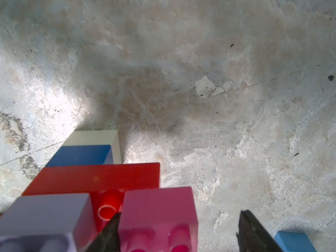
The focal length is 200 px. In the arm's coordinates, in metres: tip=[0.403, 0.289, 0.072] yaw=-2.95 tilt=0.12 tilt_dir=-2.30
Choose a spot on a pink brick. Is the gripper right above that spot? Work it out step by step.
Pink brick: pixel (158, 222)
Where the gripper would land: (180, 221)
Gap right in the image ≈ -0.009 m
Gap up in the image ≈ 0.014 m
Image right, in the arm's axes = (cos(yaw), sin(yaw)) = (cos(-2.95), sin(-2.95)) = (-0.982, -0.190)
Image up, in the arm's axes = (-sin(yaw), cos(yaw)) = (0.190, -0.982)
Move = gap right * image right + gap up * image up = -0.009 * (-0.982, -0.190) + 0.014 * (0.190, -0.982) = (0.011, -0.012) m
Goal = tip + move = (0.403, 0.289) + (0.011, -0.012) = (0.414, 0.277) m
Length of the move = sqrt(0.011^2 + (-0.012)^2) = 0.016 m
Lined up (within 0.02 m)? 0.016 < 0.02, so yes
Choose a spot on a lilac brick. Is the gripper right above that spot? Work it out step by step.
Lilac brick: pixel (42, 218)
Where the gripper would land: (180, 221)
Gap right in the image ≈ -0.058 m
Gap up in the image ≈ 0.011 m
Image right, in the arm's axes = (cos(yaw), sin(yaw)) = (cos(-2.95), sin(-2.95)) = (-0.982, -0.190)
Image up, in the arm's axes = (-sin(yaw), cos(yaw)) = (0.190, -0.982)
Move = gap right * image right + gap up * image up = -0.058 * (-0.982, -0.190) + 0.011 * (0.190, -0.982) = (0.059, 0.000) m
Goal = tip + move = (0.403, 0.289) + (0.059, 0.000) = (0.462, 0.289) m
Length of the move = sqrt(0.059^2 + 0.000^2) = 0.059 m
Lined up (within 0.02 m)? 0.059 >= 0.02, so no
